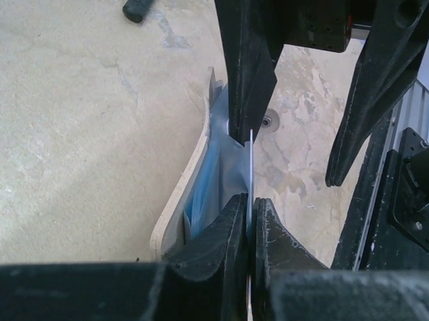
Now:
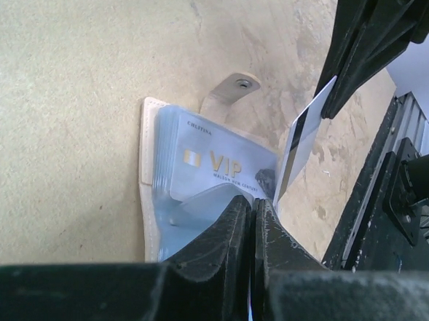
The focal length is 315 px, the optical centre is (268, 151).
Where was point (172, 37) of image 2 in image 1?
[104, 129]
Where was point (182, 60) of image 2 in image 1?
[119, 149]
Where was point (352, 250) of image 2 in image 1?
hidden
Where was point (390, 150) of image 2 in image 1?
[390, 148]
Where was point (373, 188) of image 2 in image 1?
[373, 201]
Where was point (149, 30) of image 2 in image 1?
[77, 132]
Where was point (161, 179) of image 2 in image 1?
hidden
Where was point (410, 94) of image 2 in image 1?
hidden
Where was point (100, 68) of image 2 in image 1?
[24, 198]
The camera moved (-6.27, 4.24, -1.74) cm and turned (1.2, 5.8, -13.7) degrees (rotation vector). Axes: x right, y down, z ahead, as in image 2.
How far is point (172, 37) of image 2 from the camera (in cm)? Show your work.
In image 1: (104, 129)
Lens distortion: small
Corrected for the turn = (104, 129) rotated by (-1.2, -5.8, 13.7) degrees = (72, 90)
Shift in x = 72 - 172 = -100 px
Pixels from centre = 72 - 268 = -196 px
Depth = (focal length * move right - pixels from centre * move ahead) / shift = (315 * (-6.27) - (-196) * (-1.74)) / (-100) = (-1975.05 - 341.04) / (-100) = -2316.09 / (-100) = 23.2 cm
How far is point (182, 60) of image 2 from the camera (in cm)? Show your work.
In image 1: (119, 149)
Lens distortion: small
Corrected for the turn = (119, 149) rotated by (-1.2, -5.8, 13.7) degrees = (83, 115)
Shift in x = 83 - 182 = -99 px
Pixels from centre = 83 - 268 = -185 px
Depth = (focal length * move right - pixels from centre * move ahead) / shift = (315 * (-6.27) - (-185) * (-1.74)) / (-99) = (-1975.05 - 321.9) / (-99) = -2296.95 / (-99) = 23.2 cm
